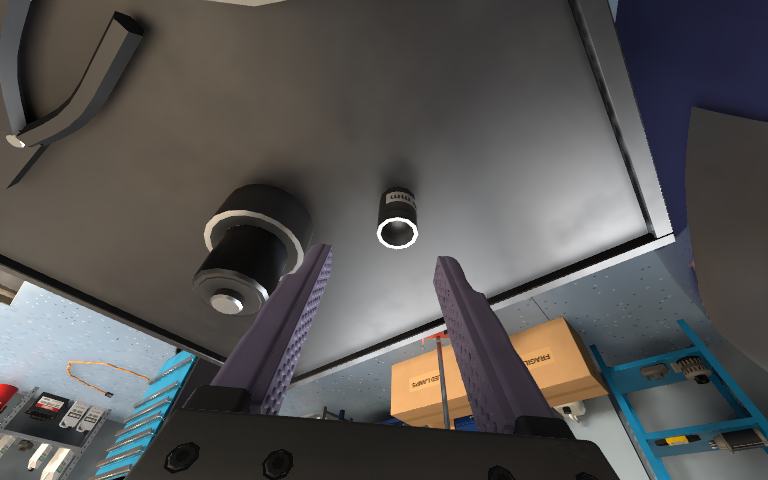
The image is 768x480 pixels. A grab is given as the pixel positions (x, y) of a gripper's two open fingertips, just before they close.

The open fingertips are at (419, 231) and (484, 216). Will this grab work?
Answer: No

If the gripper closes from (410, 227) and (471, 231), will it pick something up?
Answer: No

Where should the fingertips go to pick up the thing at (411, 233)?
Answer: [[364, 208], [431, 208]]

